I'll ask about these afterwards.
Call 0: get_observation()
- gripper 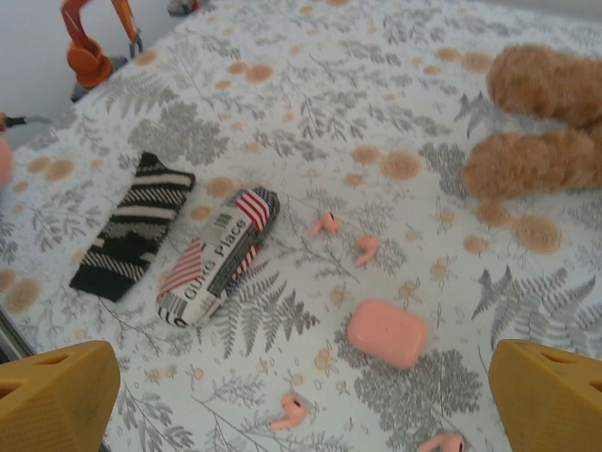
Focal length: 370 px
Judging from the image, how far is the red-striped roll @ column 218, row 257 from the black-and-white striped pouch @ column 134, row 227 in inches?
5.0 inches

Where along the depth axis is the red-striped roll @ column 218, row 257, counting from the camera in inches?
13.6 inches

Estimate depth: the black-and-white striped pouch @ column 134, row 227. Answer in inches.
16.0 inches

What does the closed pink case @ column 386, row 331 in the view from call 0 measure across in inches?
2.4 inches

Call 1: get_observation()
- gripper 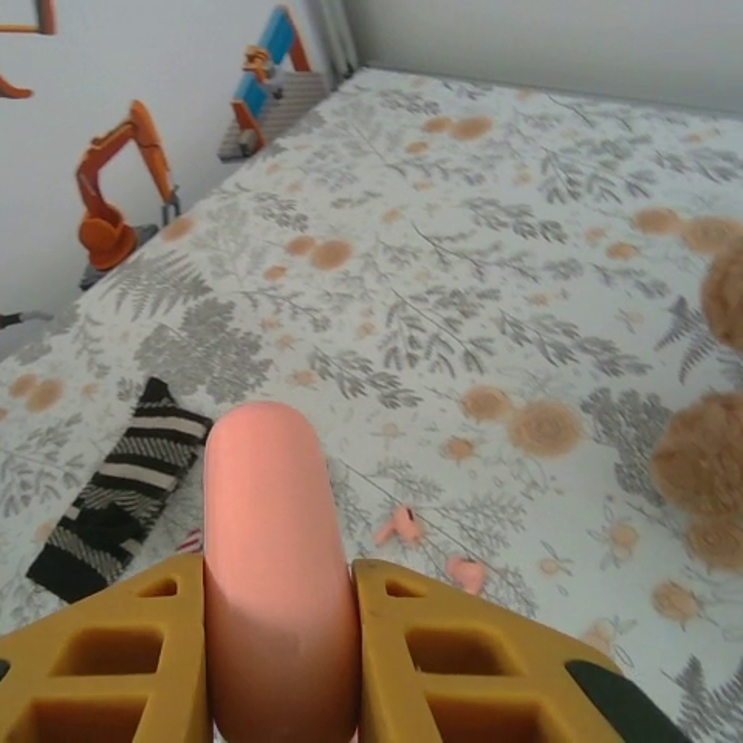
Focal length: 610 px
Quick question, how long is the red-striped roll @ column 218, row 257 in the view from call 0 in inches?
6.3 inches

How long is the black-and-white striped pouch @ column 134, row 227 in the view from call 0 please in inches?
6.4 inches

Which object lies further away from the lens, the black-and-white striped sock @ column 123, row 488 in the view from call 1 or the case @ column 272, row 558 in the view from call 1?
The black-and-white striped sock

